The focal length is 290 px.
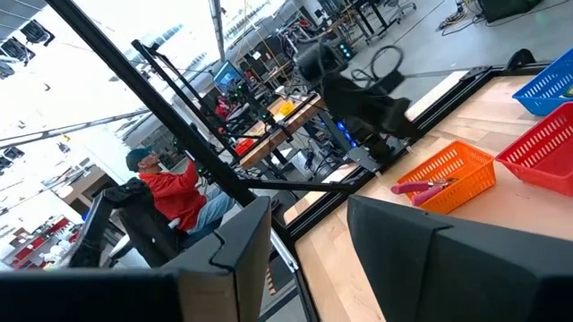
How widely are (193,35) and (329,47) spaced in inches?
193.66

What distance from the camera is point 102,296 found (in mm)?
34

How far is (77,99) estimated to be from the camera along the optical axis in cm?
436.6

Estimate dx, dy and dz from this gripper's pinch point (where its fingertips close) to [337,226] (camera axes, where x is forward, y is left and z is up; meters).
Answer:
(0.626, -0.123, -0.152)

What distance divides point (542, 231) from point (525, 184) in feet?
0.33

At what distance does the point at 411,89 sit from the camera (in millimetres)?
3242

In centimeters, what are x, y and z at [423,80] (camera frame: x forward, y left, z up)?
(321.4, -153.9, 87.7)

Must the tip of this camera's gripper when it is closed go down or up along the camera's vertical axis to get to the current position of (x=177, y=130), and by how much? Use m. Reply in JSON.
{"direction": "up", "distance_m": 0.087}

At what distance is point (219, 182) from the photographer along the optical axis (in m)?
0.74

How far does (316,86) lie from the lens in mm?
537

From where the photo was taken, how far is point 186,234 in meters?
2.40

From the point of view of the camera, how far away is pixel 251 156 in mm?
2018

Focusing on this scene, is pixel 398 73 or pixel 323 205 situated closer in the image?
pixel 398 73

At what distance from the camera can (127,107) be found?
15.446ft

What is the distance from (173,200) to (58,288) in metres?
2.47

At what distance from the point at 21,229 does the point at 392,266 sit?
18.395ft

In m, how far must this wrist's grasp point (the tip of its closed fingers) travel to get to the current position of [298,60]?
0.48

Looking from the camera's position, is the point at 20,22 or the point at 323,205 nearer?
the point at 323,205

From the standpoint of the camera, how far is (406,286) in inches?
2.67

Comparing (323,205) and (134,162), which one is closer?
(323,205)

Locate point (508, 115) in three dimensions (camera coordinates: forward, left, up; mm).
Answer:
(631, -489, 94)

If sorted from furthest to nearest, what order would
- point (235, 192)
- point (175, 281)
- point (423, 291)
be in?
point (235, 192) > point (423, 291) > point (175, 281)

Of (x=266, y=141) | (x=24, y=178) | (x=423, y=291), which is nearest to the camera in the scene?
(x=423, y=291)

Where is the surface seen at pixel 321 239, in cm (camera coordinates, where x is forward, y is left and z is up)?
(73.8, -9.3, -20.4)

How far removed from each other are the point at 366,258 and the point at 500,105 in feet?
2.52

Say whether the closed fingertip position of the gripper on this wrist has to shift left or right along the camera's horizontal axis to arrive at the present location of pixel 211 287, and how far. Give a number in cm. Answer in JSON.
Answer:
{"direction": "left", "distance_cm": 2.2}

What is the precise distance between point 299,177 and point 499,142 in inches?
87.26
